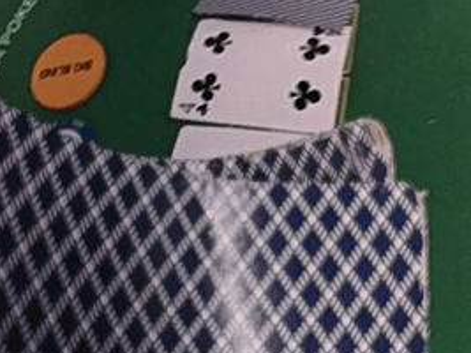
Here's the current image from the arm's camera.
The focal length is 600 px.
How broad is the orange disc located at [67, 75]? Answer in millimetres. 48
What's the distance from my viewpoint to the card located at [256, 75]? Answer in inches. 11.8
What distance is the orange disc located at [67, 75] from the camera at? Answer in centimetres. 33.0
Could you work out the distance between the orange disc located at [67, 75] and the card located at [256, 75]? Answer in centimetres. 11.2
